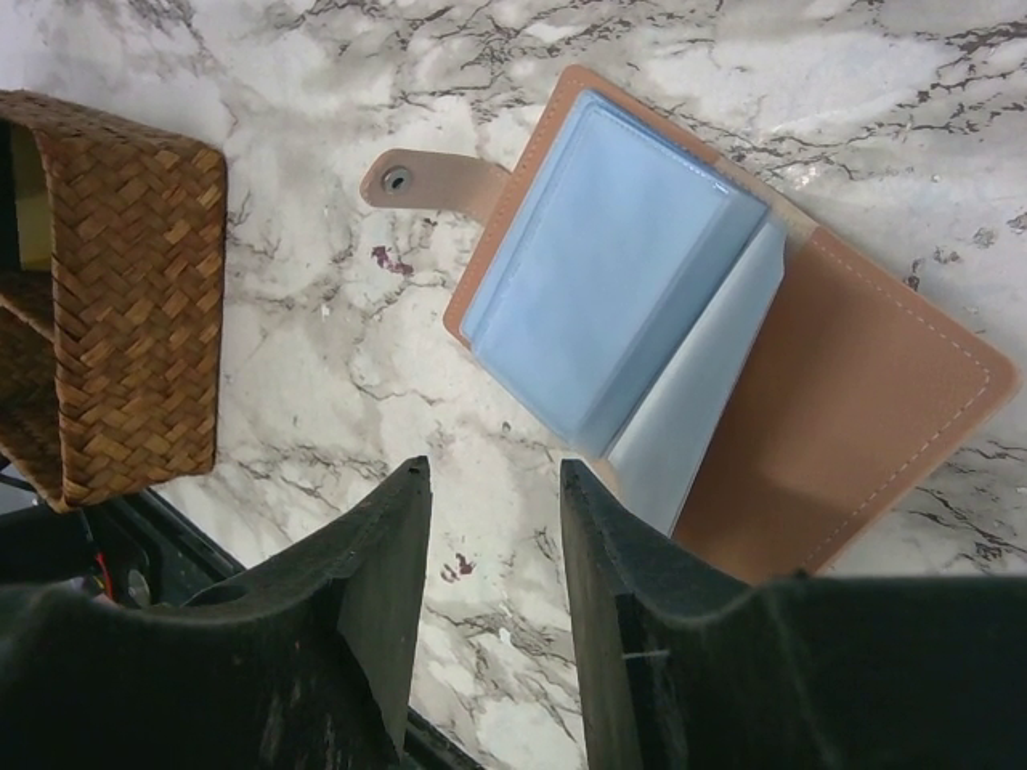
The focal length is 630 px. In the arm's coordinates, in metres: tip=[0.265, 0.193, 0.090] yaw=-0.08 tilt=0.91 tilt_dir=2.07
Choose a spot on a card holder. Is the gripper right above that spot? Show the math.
Card holder: at (860, 389)
Going straight down, the gripper lands at: (624, 423)
Gap right in the image ~ 0.068 m
Gap up in the image ~ 0.015 m
Image right, in the arm's axes = (cos(yaw), sin(yaw)) = (cos(-0.08), sin(-0.08)) = (0.997, -0.080)
Image up, in the arm's axes = (-sin(yaw), cos(yaw)) = (0.080, 0.997)
Move = gap right * image right + gap up * image up = 0.068 * (0.997, -0.080) + 0.015 * (0.080, 0.997) = (0.069, 0.010) m
Goal = tip + move = (0.265, 0.193) + (0.069, 0.010) = (0.334, 0.203) m
Distance to move = sqrt(0.069**2 + 0.010**2) = 0.070 m
Lined up (within 0.02 m)? 0.070 >= 0.02, so no
